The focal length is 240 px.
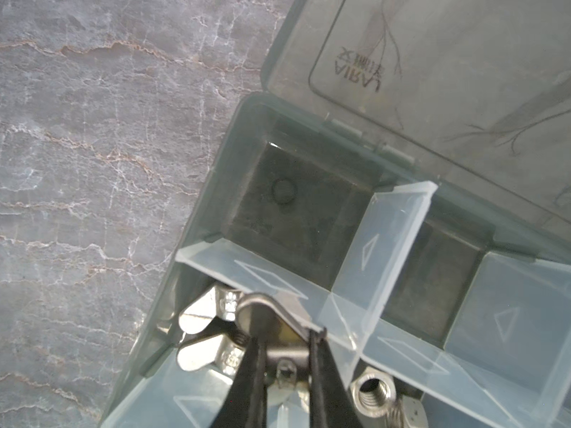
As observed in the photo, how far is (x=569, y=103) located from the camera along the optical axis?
0.140m

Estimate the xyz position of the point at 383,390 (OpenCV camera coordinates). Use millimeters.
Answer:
(53, 90, 135)

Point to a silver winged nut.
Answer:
(261, 312)

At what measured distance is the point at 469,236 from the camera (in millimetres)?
135

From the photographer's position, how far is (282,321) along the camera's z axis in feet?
0.280

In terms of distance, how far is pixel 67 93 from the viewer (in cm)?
14.2

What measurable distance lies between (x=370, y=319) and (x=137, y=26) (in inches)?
7.46

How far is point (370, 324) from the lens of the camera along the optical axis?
86 mm

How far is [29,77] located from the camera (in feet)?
0.464

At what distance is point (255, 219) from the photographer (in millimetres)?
140

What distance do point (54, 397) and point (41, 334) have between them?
0.036m

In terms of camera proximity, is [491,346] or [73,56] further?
[73,56]

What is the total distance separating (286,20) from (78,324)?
0.685 feet

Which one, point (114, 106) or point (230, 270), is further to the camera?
point (114, 106)

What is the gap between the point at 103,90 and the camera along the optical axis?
0.142 m

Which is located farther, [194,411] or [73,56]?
[73,56]

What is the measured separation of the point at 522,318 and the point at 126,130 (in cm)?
22.1

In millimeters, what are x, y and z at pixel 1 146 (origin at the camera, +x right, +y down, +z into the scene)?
(-167, -37, 143)
